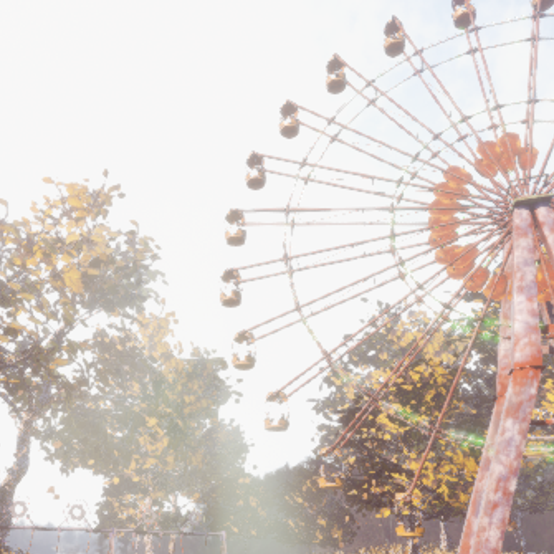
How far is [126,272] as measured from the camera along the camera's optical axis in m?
43.1

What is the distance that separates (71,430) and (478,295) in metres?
49.9

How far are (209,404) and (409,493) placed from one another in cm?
3458

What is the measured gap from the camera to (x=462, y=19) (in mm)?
49547

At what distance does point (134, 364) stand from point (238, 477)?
18993 millimetres

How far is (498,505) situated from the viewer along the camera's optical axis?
2762cm

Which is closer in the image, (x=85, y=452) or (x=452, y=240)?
(x=452, y=240)

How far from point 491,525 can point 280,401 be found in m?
16.0

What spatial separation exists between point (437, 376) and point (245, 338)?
1668 centimetres

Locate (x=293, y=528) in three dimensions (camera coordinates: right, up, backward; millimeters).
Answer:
(1640, -24952, -49138)

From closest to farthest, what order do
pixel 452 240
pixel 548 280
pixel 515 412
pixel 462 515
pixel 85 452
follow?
pixel 515 412 < pixel 548 280 < pixel 452 240 < pixel 462 515 < pixel 85 452

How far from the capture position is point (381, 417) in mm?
44201

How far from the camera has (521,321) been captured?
1312 inches

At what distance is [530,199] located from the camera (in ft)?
124

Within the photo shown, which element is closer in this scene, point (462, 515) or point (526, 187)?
point (526, 187)

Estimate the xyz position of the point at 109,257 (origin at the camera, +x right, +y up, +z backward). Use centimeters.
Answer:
(-1420, 140, -4432)

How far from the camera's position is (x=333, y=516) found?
48.6 m

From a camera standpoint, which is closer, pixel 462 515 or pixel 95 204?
pixel 462 515

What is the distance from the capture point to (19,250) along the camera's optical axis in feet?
118

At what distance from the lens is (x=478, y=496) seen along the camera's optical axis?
3432 cm

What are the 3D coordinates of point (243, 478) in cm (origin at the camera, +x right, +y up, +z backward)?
(-408, -2477, -6115)

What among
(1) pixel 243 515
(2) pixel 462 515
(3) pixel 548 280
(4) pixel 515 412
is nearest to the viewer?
(4) pixel 515 412

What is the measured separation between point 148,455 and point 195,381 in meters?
10.3
